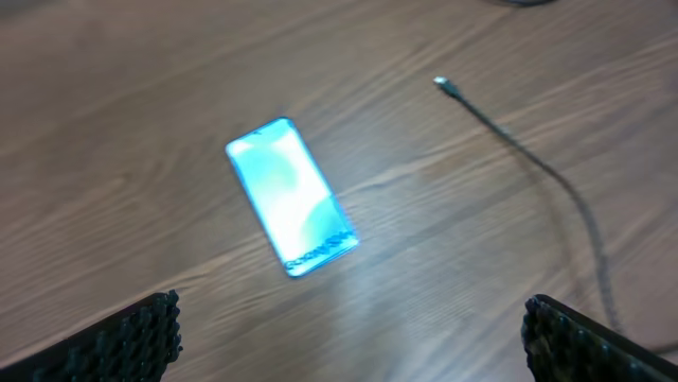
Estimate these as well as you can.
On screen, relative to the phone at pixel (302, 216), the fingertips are lower.
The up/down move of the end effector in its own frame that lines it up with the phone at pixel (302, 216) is 10.0cm down.
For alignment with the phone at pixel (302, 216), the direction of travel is left.
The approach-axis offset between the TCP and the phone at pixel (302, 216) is 22.4cm.
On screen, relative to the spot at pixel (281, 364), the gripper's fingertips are higher.
